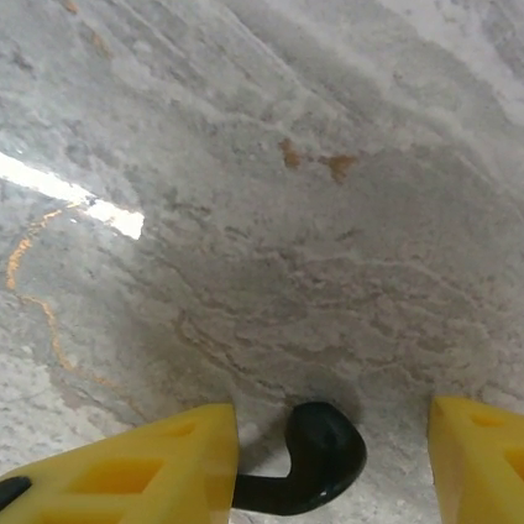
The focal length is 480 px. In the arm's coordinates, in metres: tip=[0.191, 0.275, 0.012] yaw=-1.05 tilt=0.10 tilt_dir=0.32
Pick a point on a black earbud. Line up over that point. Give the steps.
Black earbud: at (328, 450)
Spot straight below the gripper: (333, 422)
Offset right in the image: about -0.002 m
Offset up in the image: about -0.001 m
Image right, in the arm's axes = (cos(yaw), sin(yaw)) = (cos(-1.05), sin(-1.05)) = (0.498, -0.867)
Image up, in the arm's axes = (-sin(yaw), cos(yaw)) = (0.867, 0.498)
Move = offset right * image right + offset up * image up = -0.002 * (0.498, -0.867) + (-0.001) * (0.867, 0.498) = (-0.002, 0.001) m
Goal = tip + move = (0.191, 0.275) + (-0.002, 0.001) = (0.189, 0.276) m
Distance to move = sqrt((-0.002)^2 + 0.001^2) = 0.002 m
Lined up already (within 0.02 m)? 0.002 < 0.02, so yes
